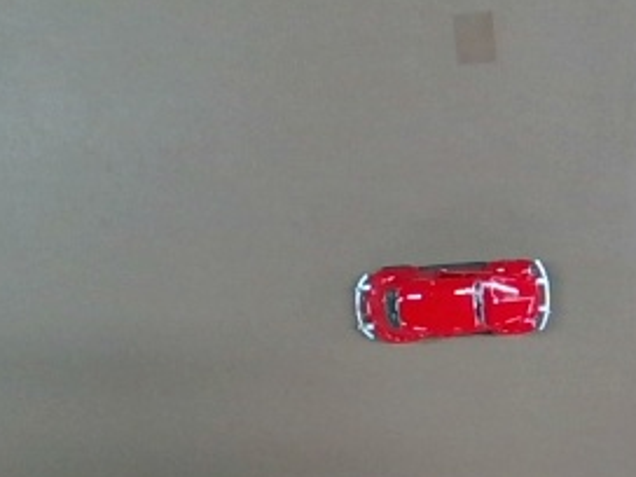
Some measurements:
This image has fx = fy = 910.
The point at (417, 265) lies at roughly 0.557 meters from the camera.
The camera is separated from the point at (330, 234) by 0.566 meters.
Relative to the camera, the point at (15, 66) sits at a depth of 0.593 meters.
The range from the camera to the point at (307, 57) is 0.561 meters.
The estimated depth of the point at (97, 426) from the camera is 0.600 meters.
